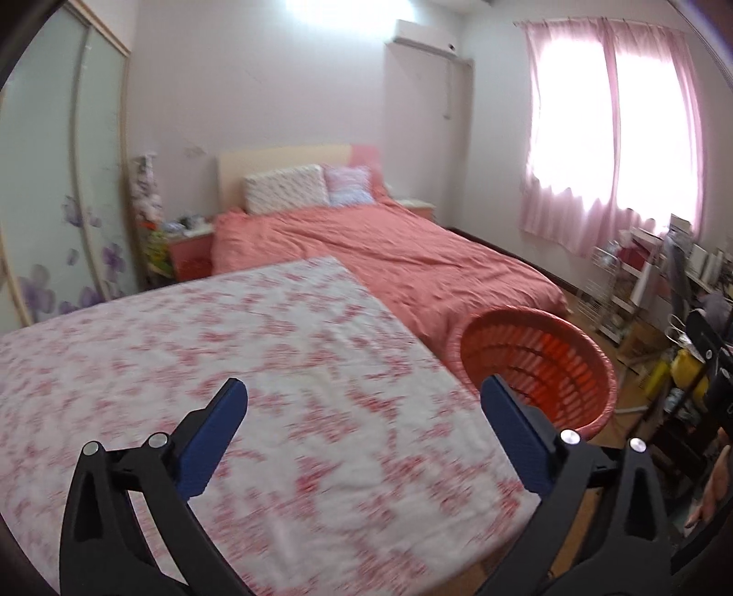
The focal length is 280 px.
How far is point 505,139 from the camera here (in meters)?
2.336

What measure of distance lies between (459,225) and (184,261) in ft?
9.750

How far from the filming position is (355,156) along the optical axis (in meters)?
2.402

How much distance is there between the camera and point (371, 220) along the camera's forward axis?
1.921 m

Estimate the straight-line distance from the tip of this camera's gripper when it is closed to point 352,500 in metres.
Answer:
0.135

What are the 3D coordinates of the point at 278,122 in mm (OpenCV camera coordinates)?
(-755, -1547, 2040)

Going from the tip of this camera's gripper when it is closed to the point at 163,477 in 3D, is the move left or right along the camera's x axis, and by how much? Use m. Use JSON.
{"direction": "left", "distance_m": 0.050}

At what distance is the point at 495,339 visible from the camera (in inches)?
18.59

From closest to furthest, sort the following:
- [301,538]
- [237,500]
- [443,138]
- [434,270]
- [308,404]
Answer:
[301,538], [237,500], [308,404], [434,270], [443,138]

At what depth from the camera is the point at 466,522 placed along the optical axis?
15.9 cm

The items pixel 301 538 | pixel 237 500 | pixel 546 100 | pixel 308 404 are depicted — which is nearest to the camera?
pixel 301 538

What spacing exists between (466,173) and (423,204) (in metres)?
0.834

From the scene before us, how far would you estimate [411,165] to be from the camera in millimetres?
2785

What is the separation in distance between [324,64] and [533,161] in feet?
7.022

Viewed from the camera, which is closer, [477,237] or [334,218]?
[334,218]

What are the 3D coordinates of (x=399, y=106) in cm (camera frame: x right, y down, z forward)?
(35.0, -198.0, 240.8)

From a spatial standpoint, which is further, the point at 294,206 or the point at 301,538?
the point at 294,206

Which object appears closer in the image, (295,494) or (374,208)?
(295,494)

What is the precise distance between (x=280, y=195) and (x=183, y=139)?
1.051m

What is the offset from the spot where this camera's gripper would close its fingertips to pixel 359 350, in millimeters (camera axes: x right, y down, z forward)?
(-6, 29, 217)

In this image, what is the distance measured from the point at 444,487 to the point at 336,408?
131 mm

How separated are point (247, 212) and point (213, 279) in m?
1.742

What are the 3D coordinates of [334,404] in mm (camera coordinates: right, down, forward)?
(-31, 107, 273)

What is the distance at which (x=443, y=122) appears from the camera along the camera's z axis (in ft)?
8.807

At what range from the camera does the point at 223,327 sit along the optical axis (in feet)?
1.247

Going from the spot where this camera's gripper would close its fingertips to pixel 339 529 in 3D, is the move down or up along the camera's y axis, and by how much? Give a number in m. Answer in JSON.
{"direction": "down", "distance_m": 0.136}

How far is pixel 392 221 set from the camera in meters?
1.927
